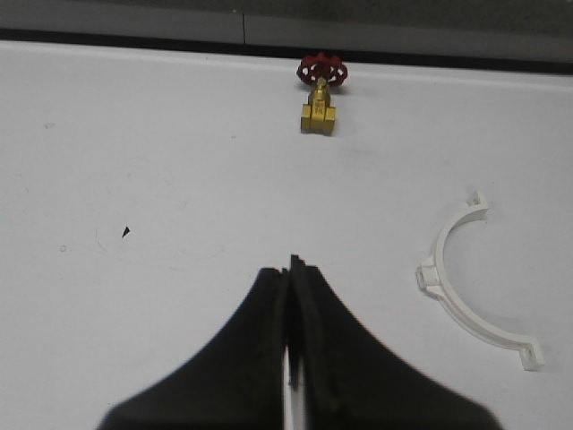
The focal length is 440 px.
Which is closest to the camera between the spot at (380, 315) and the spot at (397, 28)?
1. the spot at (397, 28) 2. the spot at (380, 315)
2
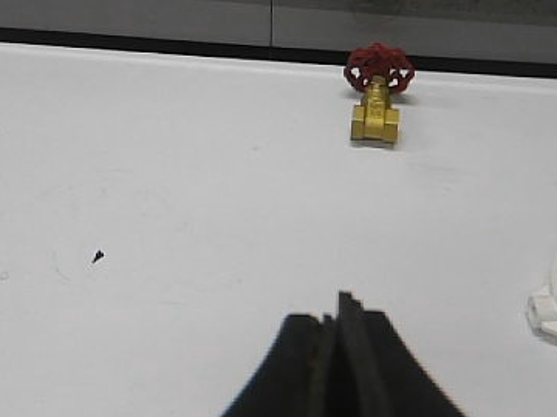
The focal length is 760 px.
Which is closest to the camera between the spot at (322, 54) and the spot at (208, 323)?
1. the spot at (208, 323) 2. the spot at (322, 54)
1
